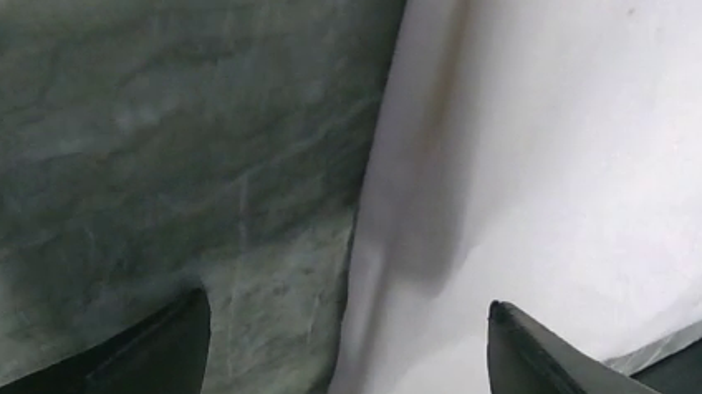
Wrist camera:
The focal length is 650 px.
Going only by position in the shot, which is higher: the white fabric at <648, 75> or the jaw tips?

The white fabric at <648, 75>

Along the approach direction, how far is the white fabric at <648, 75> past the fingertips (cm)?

5 centimeters

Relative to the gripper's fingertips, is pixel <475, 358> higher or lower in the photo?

Lower

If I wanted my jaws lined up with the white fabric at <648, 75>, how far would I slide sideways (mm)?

Right 75 millimeters

